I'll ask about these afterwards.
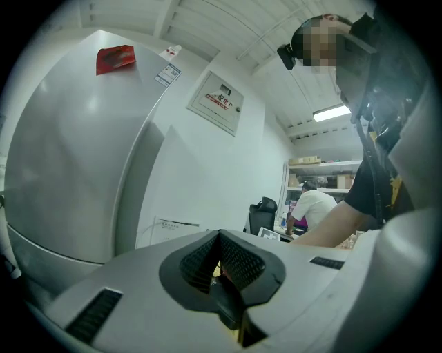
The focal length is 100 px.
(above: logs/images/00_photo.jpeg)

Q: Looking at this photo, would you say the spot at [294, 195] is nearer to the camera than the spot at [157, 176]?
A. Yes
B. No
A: B. No
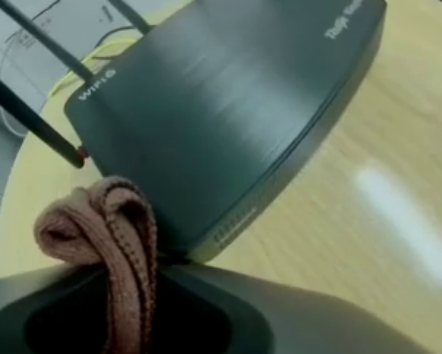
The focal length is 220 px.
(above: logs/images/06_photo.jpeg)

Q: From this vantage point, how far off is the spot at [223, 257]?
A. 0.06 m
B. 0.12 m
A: B. 0.12 m
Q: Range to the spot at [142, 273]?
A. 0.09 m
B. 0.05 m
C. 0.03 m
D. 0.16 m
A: A. 0.09 m
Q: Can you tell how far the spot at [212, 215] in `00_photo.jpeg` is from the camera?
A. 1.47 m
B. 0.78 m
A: B. 0.78 m
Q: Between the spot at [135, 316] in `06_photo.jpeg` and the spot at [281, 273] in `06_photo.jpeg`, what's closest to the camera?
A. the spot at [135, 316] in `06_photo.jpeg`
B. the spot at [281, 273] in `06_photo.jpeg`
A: A. the spot at [135, 316] in `06_photo.jpeg`
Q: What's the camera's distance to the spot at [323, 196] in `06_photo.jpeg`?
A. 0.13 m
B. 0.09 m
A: A. 0.13 m
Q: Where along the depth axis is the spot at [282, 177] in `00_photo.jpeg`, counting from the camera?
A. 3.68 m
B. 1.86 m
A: B. 1.86 m
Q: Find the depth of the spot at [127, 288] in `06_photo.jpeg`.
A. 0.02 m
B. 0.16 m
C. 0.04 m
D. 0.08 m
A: D. 0.08 m
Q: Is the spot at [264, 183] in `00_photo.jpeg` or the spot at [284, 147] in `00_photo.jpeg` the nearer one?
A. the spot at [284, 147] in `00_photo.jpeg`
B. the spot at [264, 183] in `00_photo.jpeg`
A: B. the spot at [264, 183] in `00_photo.jpeg`
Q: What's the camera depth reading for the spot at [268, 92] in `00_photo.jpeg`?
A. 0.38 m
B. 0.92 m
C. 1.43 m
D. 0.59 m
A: C. 1.43 m
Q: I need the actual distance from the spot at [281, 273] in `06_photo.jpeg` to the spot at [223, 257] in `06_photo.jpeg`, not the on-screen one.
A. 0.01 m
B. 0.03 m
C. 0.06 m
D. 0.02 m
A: B. 0.03 m
